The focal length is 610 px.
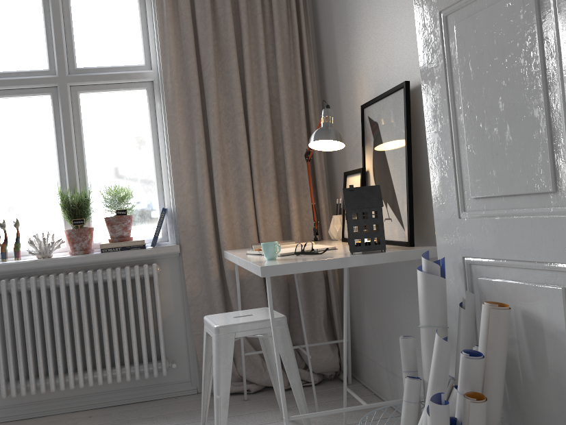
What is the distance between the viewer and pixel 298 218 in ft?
10.8

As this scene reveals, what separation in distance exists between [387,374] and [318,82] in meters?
1.67

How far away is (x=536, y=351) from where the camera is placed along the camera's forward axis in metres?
1.55

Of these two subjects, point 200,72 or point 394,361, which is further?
point 200,72

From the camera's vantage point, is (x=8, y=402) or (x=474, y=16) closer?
(x=474, y=16)

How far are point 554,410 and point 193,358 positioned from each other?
85.5 inches

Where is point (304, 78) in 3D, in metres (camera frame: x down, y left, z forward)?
(-0.75, -0.12, 3.42)

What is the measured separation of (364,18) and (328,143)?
58cm

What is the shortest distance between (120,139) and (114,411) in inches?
57.9

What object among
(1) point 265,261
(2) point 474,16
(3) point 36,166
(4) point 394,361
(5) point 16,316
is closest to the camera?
(2) point 474,16

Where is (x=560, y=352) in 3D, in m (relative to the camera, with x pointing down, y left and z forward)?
(0.34, -0.66, 1.48)

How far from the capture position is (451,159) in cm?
180

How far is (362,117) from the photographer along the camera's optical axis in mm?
2730

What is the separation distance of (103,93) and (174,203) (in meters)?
0.75

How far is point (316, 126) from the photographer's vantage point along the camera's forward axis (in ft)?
11.0

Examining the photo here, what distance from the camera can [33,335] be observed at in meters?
3.13

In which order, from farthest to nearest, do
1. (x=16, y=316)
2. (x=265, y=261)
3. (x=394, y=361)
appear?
(x=16, y=316)
(x=394, y=361)
(x=265, y=261)

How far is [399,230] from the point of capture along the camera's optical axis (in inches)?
93.2

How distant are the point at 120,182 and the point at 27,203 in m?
0.51

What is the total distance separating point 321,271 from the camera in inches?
131

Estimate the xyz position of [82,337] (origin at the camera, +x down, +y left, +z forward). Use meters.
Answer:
(0.67, 1.07, 3.22)

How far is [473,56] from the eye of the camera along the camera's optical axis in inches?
65.7

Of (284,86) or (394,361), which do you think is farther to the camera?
(284,86)
